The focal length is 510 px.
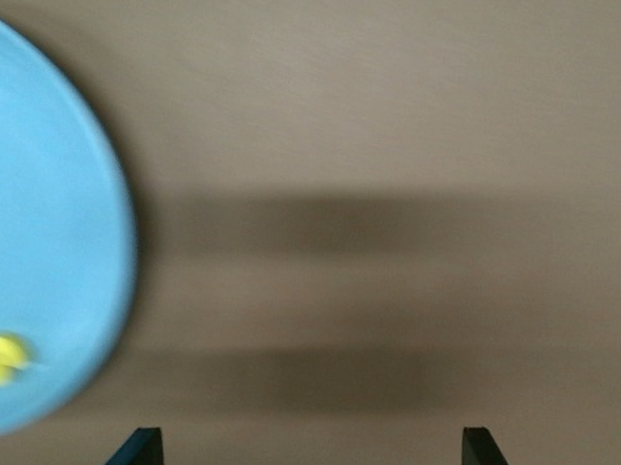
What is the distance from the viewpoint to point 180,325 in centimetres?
24.8

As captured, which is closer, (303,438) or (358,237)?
(358,237)

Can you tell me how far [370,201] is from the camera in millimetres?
234

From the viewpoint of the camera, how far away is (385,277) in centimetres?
24.0

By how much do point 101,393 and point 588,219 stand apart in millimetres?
252

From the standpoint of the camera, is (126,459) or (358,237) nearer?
(126,459)

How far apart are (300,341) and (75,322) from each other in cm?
10.4

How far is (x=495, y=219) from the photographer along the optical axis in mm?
233

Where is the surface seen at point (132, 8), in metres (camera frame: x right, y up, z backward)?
(-0.075, 0.095, -0.222)

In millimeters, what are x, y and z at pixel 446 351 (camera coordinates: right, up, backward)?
(67, -59, -246)

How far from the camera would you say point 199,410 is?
25.6 cm

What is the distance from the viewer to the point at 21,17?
225 mm

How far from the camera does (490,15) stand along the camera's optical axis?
217 millimetres

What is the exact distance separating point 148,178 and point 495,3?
0.562ft

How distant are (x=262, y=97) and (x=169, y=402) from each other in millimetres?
155

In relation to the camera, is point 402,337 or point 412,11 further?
point 402,337

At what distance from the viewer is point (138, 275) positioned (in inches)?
9.60
